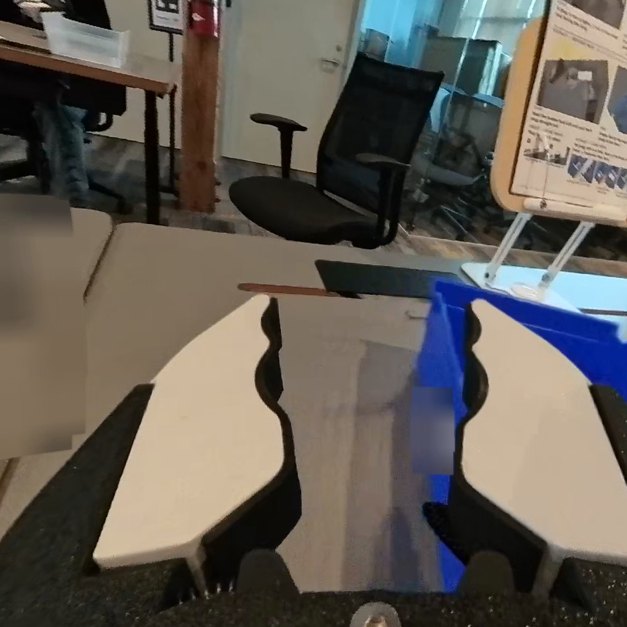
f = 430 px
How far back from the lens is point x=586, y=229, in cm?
around 66.8 cm
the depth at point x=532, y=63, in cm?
around 52.4 cm
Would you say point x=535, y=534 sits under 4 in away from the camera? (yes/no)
yes
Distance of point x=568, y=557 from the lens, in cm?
around 5.4 cm
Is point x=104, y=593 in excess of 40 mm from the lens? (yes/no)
yes
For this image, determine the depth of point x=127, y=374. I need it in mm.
around 395 mm
